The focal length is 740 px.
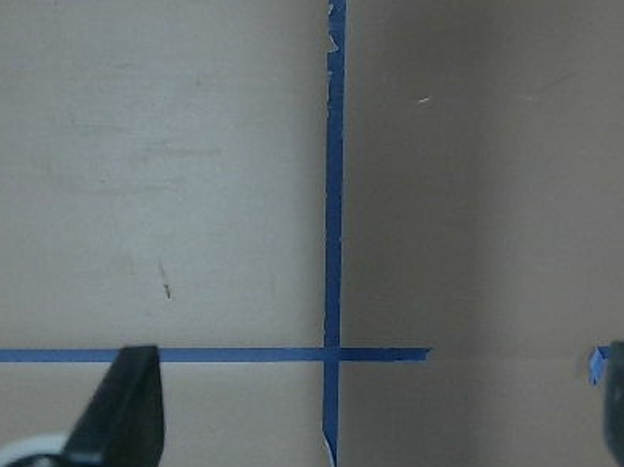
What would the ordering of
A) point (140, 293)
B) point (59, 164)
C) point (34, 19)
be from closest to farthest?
point (34, 19) < point (59, 164) < point (140, 293)

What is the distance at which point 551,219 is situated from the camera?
0.445 meters

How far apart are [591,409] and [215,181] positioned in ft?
0.936

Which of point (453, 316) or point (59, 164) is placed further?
point (453, 316)

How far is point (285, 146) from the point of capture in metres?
0.430

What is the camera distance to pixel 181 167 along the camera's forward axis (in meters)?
0.435

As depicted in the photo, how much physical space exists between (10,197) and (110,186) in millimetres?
60

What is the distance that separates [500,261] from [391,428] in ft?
0.441

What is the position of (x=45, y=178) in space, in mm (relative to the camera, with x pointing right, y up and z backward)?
(-156, 32, -438)

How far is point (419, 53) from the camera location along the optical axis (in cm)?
41.1

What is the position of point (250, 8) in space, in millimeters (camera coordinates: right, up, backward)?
(-34, 124, -403)

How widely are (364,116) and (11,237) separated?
0.223 m

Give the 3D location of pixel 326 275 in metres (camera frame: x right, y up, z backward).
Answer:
(0.009, -0.026, -0.459)

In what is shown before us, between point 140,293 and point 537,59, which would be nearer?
point 537,59

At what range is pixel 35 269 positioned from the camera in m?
0.459

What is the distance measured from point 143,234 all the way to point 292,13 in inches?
6.24

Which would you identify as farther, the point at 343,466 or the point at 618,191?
the point at 343,466

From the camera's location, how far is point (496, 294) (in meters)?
0.463

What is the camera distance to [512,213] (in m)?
0.444

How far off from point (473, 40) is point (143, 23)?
0.184 metres

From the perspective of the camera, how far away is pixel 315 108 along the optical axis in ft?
1.384

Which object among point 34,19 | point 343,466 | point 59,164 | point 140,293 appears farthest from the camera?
point 343,466

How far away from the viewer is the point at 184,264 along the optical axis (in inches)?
17.99
